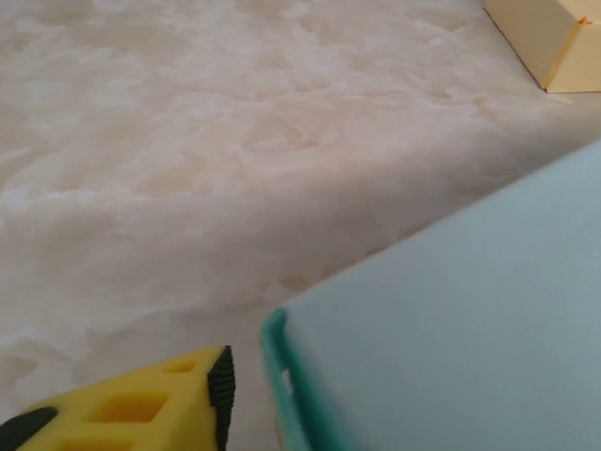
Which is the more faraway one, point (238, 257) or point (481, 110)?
Farther: point (481, 110)

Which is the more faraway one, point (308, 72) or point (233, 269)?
Farther: point (308, 72)

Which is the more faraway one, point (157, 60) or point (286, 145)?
Farther: point (157, 60)

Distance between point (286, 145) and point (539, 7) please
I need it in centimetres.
roughly 16.9 centimetres

